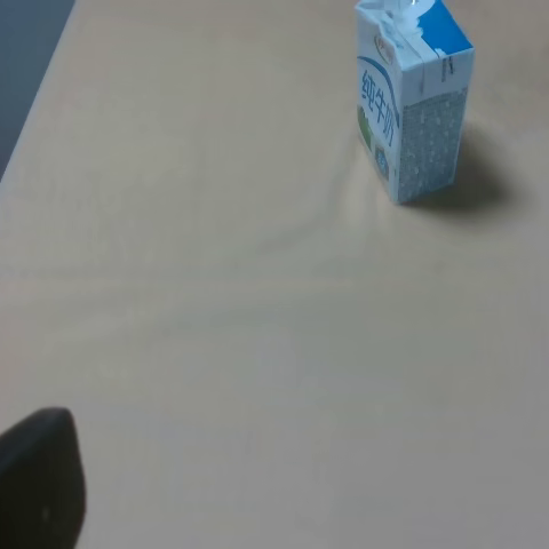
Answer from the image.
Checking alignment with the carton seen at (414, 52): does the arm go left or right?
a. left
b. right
b

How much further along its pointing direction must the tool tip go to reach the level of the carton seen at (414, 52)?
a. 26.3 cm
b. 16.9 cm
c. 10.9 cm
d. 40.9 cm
a

